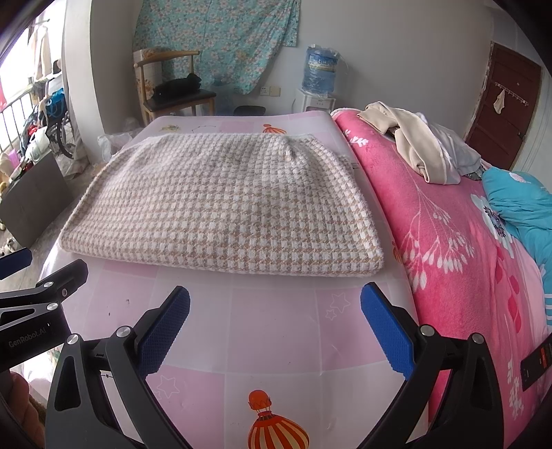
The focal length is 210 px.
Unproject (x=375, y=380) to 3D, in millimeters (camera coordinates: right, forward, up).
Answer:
(112, 169, -167)

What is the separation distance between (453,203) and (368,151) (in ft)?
0.79

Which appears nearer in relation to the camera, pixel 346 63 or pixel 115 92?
pixel 115 92

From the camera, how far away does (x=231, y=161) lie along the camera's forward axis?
0.30 meters

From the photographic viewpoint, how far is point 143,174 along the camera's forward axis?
0.27 meters

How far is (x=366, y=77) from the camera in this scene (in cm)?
138.3

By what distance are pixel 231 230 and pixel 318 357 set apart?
16.8cm

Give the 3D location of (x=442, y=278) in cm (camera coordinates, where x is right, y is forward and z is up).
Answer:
(23.5, 22.2, -7.0)

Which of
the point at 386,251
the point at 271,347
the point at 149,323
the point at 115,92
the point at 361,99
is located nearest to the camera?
the point at 149,323

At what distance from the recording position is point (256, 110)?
1419 mm

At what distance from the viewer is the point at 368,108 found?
0.53m

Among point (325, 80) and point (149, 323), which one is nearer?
point (149, 323)

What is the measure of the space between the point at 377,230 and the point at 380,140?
301mm

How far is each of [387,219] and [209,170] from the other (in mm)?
297

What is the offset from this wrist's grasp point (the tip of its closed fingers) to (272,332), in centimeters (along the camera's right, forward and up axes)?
(-0.3, 7.7, -7.4)

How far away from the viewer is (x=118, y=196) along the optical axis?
25.6 centimetres

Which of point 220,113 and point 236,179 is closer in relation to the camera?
point 236,179

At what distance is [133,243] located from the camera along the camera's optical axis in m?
0.22

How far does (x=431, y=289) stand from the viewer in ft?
0.73

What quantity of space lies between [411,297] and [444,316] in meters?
0.06

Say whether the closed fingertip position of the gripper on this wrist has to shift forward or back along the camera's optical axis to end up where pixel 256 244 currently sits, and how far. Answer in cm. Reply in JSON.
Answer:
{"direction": "forward", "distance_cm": 9.8}

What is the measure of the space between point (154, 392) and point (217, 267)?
164 mm

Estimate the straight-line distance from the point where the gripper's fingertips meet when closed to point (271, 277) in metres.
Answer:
0.12

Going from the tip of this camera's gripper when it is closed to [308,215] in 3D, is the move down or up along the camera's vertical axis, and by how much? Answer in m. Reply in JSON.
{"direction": "up", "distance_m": 0.053}

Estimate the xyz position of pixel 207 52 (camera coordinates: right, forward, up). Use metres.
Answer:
(-0.523, 1.185, 1.389)

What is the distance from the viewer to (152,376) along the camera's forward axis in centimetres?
15.5

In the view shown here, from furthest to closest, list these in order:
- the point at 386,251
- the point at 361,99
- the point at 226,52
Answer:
the point at 361,99, the point at 226,52, the point at 386,251
